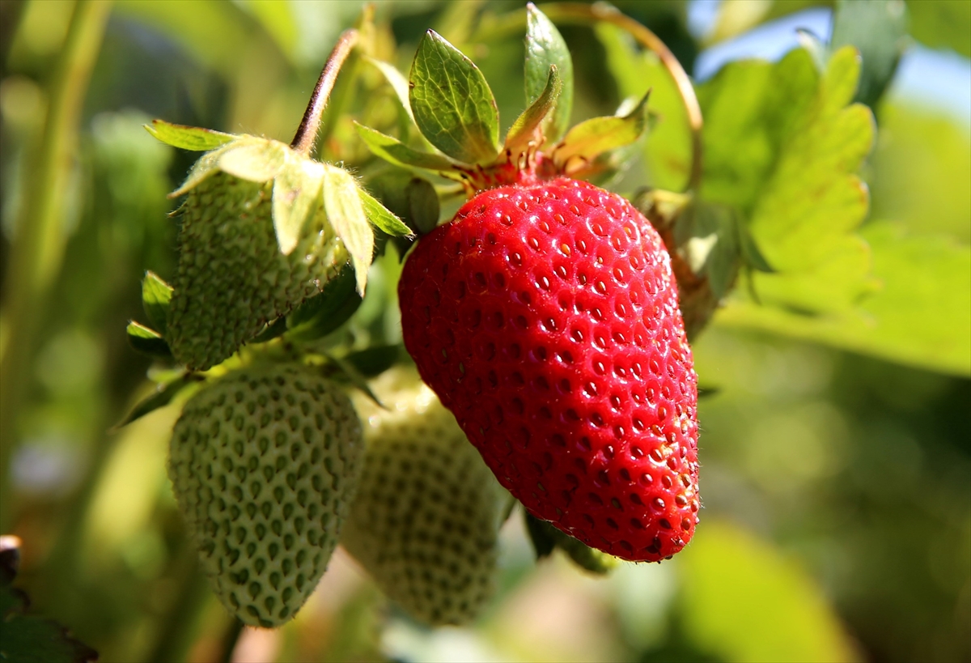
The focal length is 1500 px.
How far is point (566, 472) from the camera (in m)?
0.150
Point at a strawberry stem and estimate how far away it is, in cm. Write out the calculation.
Location: (322, 92)
Edges: (298, 150), (350, 28)
Apparent size = √((350 − 298)² + (150 − 28)²) = 133 px
True size ≈ 1.4 cm
Distance = focal length × true size ÷ apparent size = 1500 × 1.4 ÷ 133 = 15.8 cm
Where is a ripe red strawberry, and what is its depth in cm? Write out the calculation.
Location: (562, 359)
Edges: (481, 193), (664, 557)
Apparent size = √((664 − 481)² + (557 − 193)²) = 407 px
True size ≈ 4.2 cm
Distance = focal length × true size ÷ apparent size = 1500 × 4.2 ÷ 407 = 15.5 cm
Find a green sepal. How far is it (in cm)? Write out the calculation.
Location: (452, 102)
Edges: (422, 37), (481, 163)
Apparent size = √((481 − 422)² + (163 − 37)²) = 139 px
True size ≈ 1.5 cm
Distance = focal length × true size ÷ apparent size = 1500 × 1.5 ÷ 139 = 16.2 cm
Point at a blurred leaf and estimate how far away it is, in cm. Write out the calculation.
Location: (795, 174)
Edges: (771, 65), (824, 310)
Apparent size = √((824 − 771)² + (310 − 65)²) = 251 px
True size ≈ 3.3 cm
Distance = focal length × true size ÷ apparent size = 1500 × 3.3 ÷ 251 = 19.7 cm
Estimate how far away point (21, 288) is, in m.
0.228
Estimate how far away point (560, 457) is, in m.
0.150
